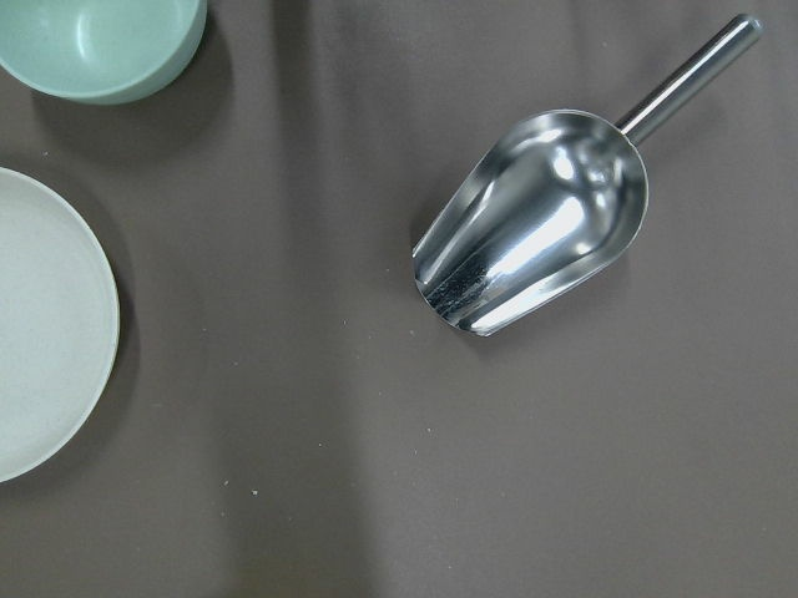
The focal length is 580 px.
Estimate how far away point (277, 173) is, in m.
0.378
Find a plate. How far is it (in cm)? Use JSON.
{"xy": [44, 324], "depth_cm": 37.5}
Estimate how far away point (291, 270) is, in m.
0.375
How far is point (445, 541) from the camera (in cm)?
36.5
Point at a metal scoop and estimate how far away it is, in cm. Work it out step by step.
Pixel: (536, 224)
Opposite edges: (543, 113), (644, 215)
Span in pixels = sqrt((644 - 543)^2 + (215 - 113)^2) = 144 px
Real span: about 8.4 cm
Distance from the camera = focal length * real span / span in pixels = 580 * 8.4 / 144 = 33.8 cm
